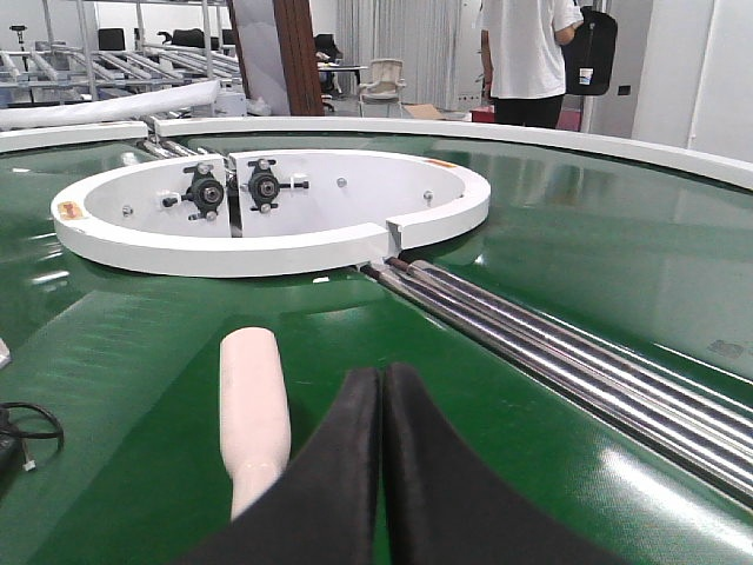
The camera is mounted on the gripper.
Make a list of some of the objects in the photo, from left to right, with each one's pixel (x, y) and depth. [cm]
- black cable: [6, 427], 38.4 cm
- pale pink plastic stick: [254, 416], 31.6 cm
- silver metal rod: [728, 425], 41.8 cm
- silver metal rod: [730, 469], 36.3 cm

